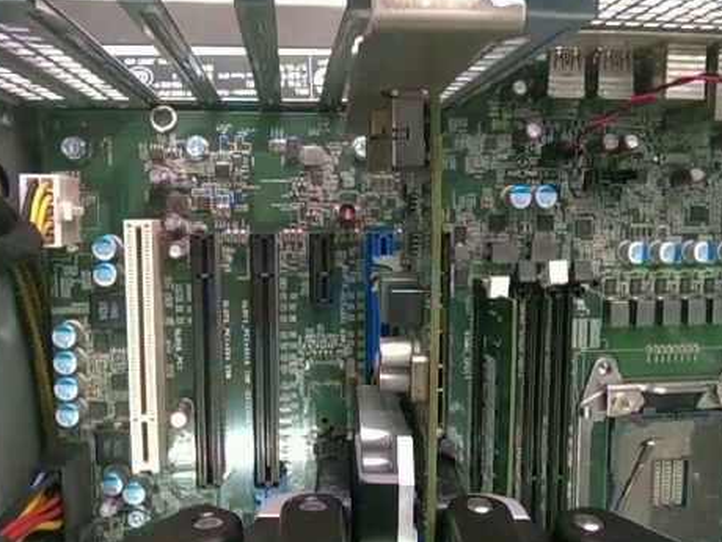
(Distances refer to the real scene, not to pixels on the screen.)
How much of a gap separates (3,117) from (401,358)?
0.15 m

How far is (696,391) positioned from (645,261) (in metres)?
0.05

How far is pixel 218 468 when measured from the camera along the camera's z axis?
22.1cm

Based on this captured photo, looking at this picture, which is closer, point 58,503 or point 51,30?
point 51,30

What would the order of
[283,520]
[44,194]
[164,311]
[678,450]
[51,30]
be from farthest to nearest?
[678,450], [164,311], [44,194], [51,30], [283,520]

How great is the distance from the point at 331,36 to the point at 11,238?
0.10 metres

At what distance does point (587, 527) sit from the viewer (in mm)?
100

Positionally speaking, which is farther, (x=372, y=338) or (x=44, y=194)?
(x=372, y=338)

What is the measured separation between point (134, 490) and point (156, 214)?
97 millimetres

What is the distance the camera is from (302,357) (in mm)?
224

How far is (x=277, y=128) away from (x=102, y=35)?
9.0 cm

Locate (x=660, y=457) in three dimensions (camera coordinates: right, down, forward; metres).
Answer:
(0.117, 0.073, 0.242)

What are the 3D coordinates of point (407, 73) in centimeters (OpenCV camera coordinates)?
(0.9, -3.8, 11.9)

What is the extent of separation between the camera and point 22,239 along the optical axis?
165mm

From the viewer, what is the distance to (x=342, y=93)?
0.20 metres

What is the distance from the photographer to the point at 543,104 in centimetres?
22.6

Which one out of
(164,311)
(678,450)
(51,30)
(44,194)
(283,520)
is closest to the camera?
(283,520)

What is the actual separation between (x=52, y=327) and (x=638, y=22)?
0.704ft

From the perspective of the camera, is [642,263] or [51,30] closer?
[51,30]

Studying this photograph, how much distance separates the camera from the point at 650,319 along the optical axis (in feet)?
0.76

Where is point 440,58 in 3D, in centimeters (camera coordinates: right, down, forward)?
(1.4, -3.8, 11.2)

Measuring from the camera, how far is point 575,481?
239 mm

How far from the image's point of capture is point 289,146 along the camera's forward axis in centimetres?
21.7
